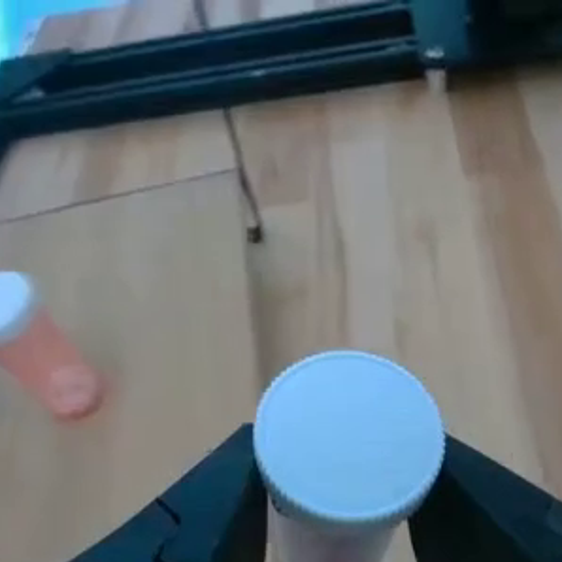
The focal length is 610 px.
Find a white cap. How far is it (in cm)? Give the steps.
Pixel: (347, 449)
Edges: (255, 437), (444, 437)
Span in the image = 444 − 255 = 189 px
True span ≈ 2.6 cm
Depth = focal length × true span ÷ span in the image = 610 × 2.6 ÷ 189 = 8.4 cm
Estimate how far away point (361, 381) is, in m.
0.09
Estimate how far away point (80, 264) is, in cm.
29.2
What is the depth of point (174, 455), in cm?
22.3
